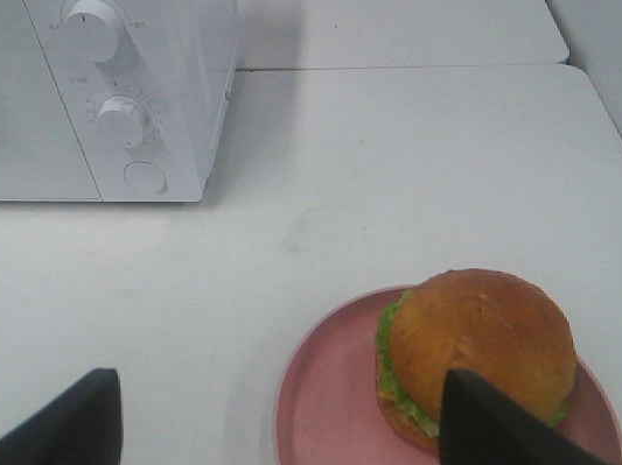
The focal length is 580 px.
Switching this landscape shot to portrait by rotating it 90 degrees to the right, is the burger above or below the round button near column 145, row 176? below
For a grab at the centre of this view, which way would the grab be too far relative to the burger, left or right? left
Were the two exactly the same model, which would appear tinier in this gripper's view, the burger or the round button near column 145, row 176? the round button
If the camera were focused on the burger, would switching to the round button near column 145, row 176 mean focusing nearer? no
